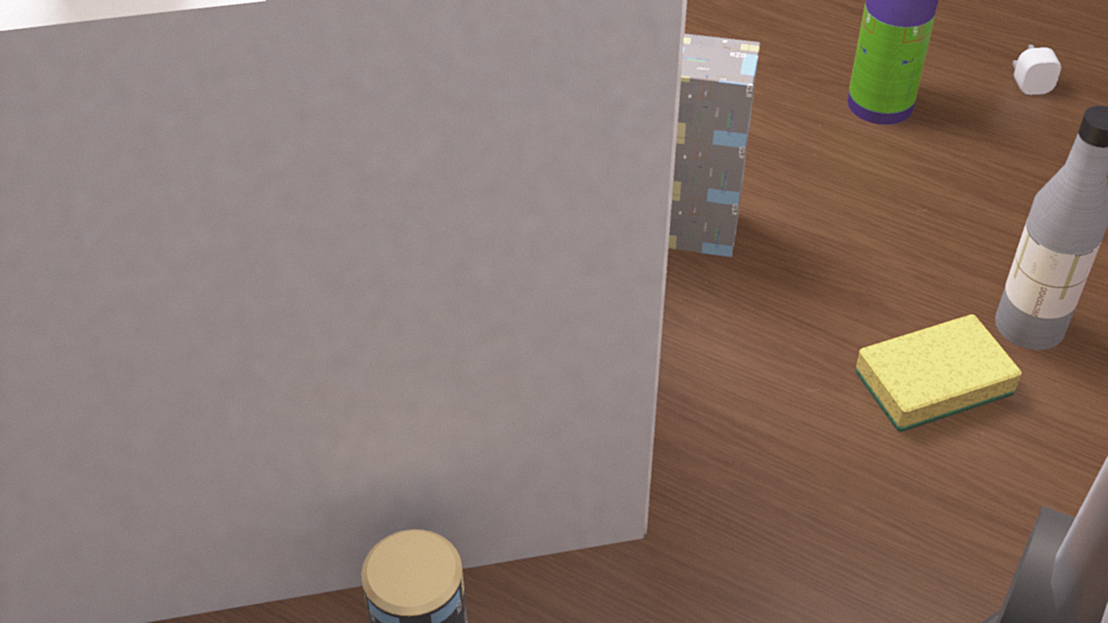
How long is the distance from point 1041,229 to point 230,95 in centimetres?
69.5

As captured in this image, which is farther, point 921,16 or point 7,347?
point 921,16

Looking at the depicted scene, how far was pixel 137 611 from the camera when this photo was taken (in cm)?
100.2

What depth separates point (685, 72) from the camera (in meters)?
1.143

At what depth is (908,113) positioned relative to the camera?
4.622ft

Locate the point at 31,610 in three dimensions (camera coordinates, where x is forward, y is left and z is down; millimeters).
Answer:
(976, 370, 212)

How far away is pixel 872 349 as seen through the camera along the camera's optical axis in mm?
1156

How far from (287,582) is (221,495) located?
120 millimetres

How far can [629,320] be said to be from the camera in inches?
34.57

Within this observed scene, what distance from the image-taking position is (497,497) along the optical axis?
3.238ft

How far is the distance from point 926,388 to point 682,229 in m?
0.269

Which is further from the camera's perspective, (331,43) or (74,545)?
(74,545)

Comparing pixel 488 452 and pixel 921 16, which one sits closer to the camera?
pixel 488 452

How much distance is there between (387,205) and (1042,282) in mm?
621

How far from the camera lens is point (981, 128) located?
4.599ft

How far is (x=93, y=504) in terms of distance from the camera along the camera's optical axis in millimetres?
906

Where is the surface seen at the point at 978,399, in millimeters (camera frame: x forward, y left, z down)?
(1140, -352, 73)
